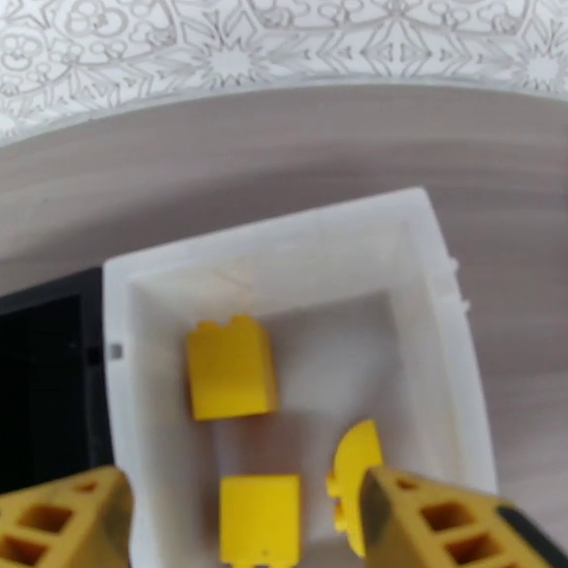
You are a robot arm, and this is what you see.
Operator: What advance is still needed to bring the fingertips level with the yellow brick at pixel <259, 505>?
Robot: approx. 1.5 in
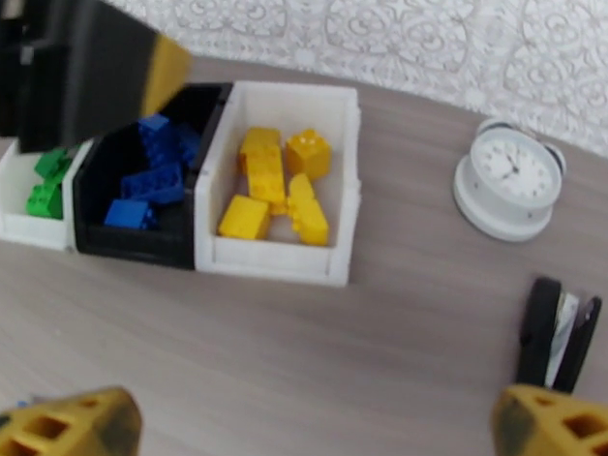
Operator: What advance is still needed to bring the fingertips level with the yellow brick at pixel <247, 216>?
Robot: approx. 9.5 in
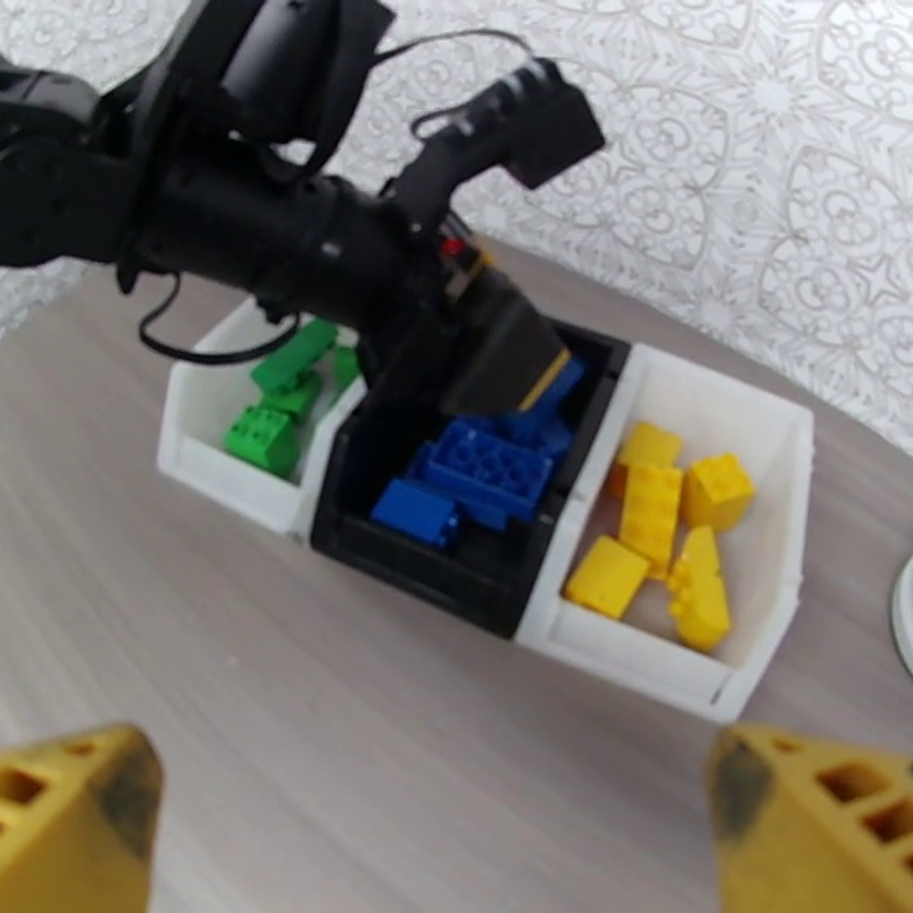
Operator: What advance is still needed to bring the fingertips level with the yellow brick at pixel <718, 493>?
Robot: approx. 9.2 in
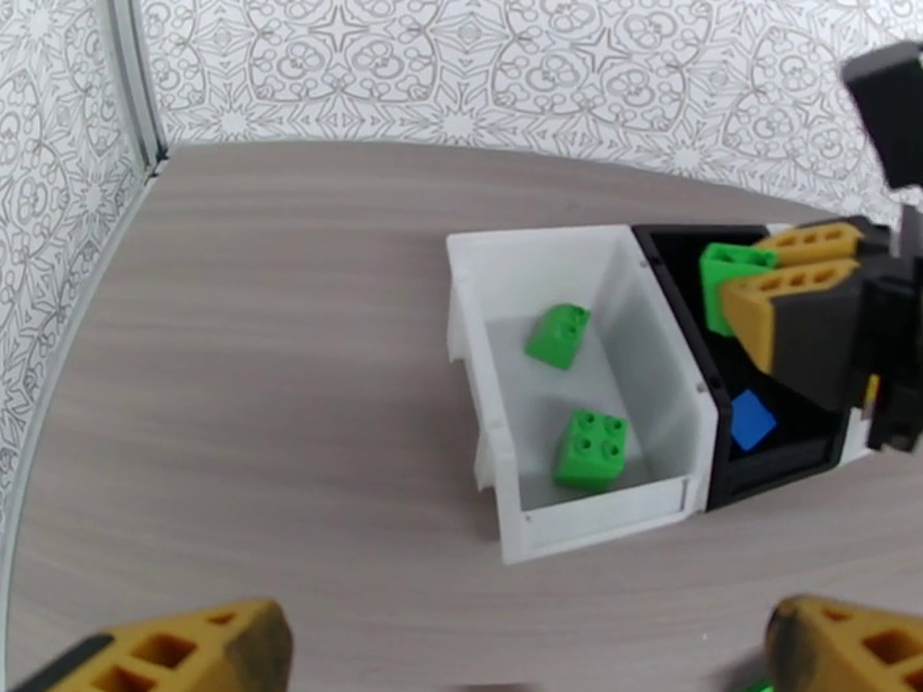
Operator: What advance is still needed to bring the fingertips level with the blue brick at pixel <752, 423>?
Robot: approx. 8.7 in
